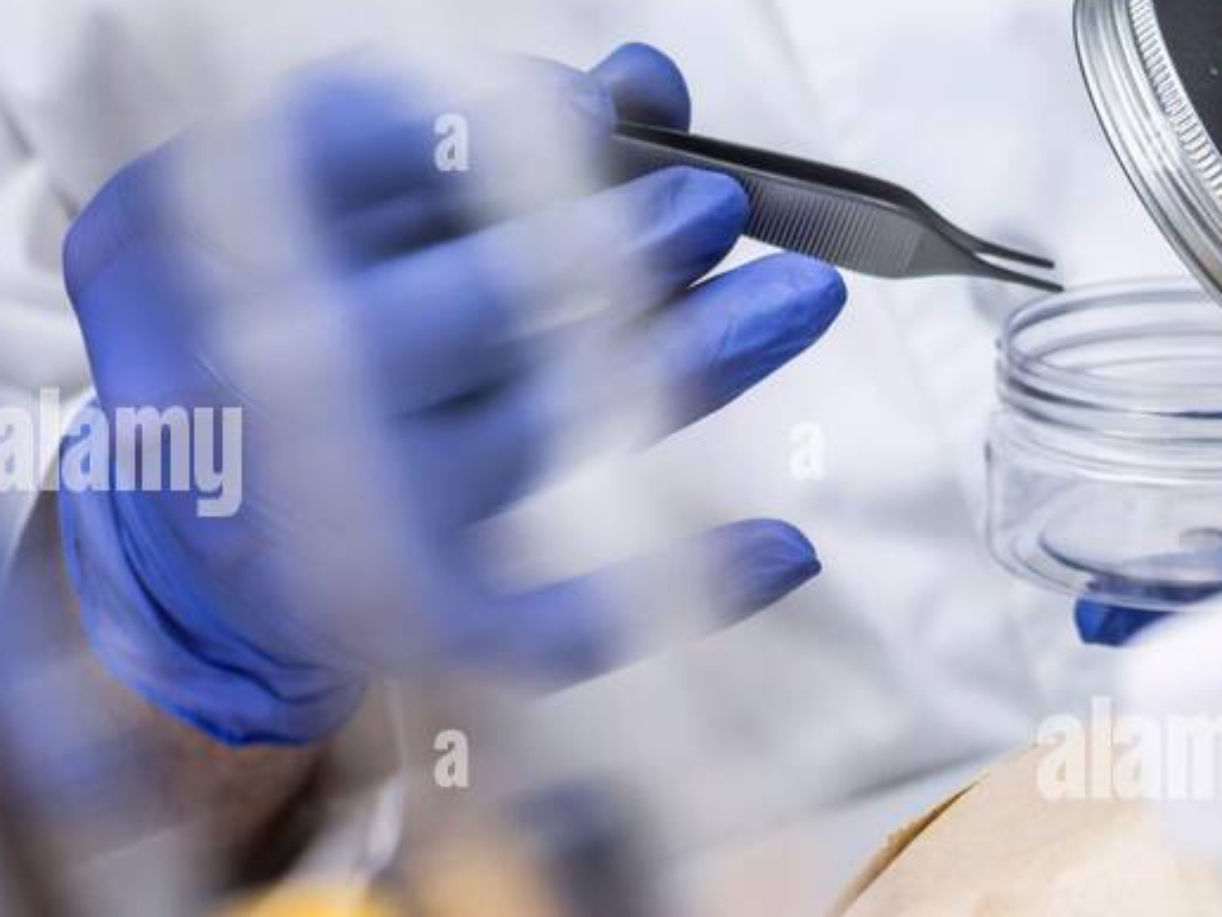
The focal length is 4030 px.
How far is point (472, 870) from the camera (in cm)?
42.8
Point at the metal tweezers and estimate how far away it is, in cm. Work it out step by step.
Location: (837, 212)
Opposite edges: (612, 131), (1055, 287)
Size in the image = sqrt((1055 - 612)^2 + (287 - 131)^2) = 470 px
True size ≈ 7.9 cm
Distance from the camera = focal length * true size / size in the image = 4030 * 7.9 / 470 = 67.7 cm
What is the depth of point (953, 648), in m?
0.850
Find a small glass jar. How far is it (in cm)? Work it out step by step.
Location: (1137, 444)
Opposite edges: (1130, 605), (1147, 278)
Size in the image = sqrt((1147 - 1130)^2 + (605 - 278)^2) = 327 px
True size ≈ 5.8 cm
Distance from the camera = focal length * true size / size in the image = 4030 * 5.8 / 327 = 71.5 cm
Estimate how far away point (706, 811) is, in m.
0.429
